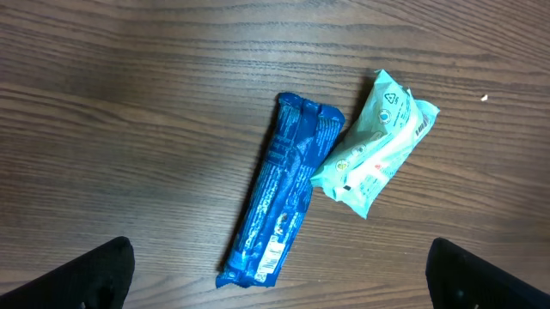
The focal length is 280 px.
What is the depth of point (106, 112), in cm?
21.9
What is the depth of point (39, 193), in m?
0.226
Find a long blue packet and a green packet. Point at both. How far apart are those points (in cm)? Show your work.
Long blue packet: at (310, 121), depth ≈ 23.6 cm
Green packet: at (356, 172), depth ≈ 24.7 cm
Offset in the image plane ≈ 6.0 cm
Depth offset = 24.7 - 23.6 = 1.1 cm
Distance = √(offset in the image plane² + depth offset²) = √(6.0² + 1.1²) = 6.1 cm
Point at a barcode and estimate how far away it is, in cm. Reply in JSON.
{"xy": [424, 124], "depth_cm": 25.0}
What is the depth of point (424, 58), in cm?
26.5
